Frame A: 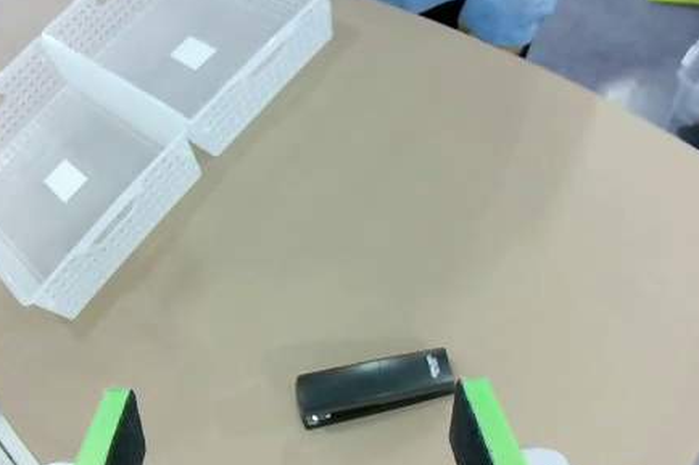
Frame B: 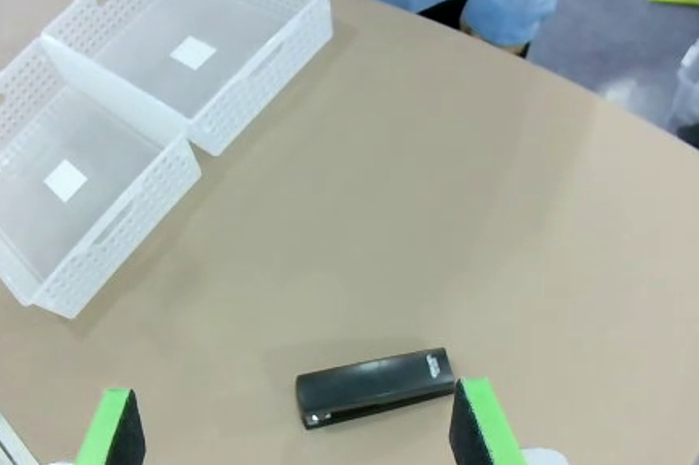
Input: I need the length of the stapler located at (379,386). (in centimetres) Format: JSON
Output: {"estimate_cm": 11.4}
